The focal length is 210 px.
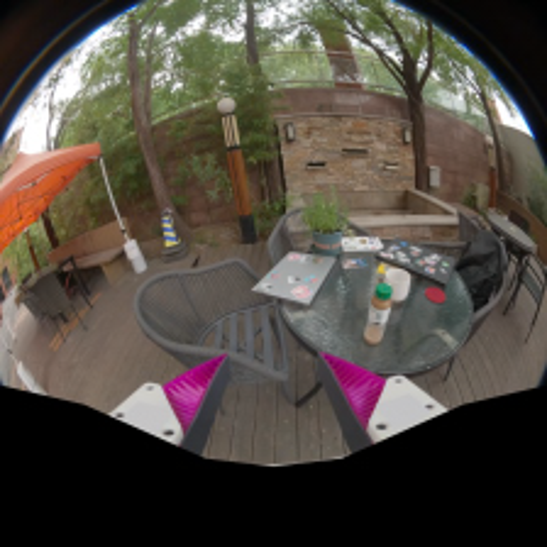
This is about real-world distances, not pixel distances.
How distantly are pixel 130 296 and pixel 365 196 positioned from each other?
4013 mm

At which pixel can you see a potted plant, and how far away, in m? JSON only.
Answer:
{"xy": [326, 220], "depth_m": 0.866}

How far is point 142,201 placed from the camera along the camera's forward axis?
3.159 meters

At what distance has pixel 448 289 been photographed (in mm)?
605

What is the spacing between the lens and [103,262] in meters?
2.277

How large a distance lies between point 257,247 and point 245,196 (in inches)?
28.54

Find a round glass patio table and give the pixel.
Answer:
(416, 338)

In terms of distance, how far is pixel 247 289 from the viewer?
1128 mm

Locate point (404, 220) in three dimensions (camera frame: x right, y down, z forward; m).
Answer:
(1.414, -0.556, 1.957)

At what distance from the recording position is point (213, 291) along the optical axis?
108.9 centimetres

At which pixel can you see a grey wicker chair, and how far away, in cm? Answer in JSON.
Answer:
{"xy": [208, 311], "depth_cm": 109.6}

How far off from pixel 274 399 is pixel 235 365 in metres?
0.616

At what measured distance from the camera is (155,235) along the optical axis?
3.585m

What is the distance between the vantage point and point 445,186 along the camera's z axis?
318.7 cm

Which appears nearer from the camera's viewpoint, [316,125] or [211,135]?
[211,135]

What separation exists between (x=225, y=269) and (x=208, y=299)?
182 millimetres

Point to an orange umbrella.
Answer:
(45,177)

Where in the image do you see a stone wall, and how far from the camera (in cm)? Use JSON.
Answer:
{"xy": [343, 152], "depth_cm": 311.1}

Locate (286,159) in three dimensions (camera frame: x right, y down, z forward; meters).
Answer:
(0.222, -1.875, 3.221)

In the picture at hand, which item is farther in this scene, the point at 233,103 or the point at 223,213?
the point at 223,213

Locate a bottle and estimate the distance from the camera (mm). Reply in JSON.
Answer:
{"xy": [379, 311], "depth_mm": 448}

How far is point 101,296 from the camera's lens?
2295 millimetres

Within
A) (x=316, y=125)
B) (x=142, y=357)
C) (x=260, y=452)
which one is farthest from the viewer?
(x=316, y=125)
